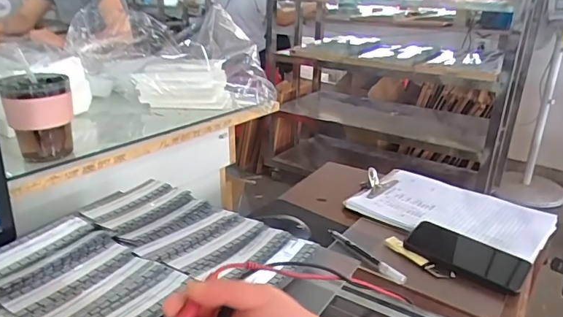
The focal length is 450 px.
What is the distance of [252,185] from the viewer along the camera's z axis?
2631 mm

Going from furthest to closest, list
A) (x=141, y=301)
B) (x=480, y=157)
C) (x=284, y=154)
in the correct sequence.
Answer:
(x=284, y=154), (x=480, y=157), (x=141, y=301)

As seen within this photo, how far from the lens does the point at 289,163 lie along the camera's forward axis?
2640 millimetres

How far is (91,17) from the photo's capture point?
3.061 feet

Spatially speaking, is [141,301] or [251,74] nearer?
[141,301]

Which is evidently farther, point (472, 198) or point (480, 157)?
point (480, 157)

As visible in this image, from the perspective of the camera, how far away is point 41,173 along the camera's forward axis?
1.895 feet

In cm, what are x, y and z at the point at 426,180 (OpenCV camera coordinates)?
(31.6, 4.7, 98.0)

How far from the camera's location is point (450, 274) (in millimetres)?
666

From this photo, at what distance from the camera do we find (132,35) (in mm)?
927

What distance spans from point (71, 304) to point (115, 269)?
60 mm

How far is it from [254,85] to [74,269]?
0.571 meters

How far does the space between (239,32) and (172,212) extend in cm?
55.7

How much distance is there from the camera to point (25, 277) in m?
0.445

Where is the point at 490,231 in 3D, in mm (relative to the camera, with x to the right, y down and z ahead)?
(361, 127, 777)

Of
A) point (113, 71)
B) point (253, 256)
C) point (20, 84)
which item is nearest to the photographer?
point (253, 256)

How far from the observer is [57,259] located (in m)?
0.473

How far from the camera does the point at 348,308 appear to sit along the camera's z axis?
482 mm

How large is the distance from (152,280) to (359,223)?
441mm

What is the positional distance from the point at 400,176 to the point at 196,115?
0.469 meters

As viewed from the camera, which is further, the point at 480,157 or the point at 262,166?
the point at 262,166

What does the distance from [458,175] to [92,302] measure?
8.758 ft

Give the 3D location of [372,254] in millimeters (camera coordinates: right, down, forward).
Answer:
(140, 148, 688)
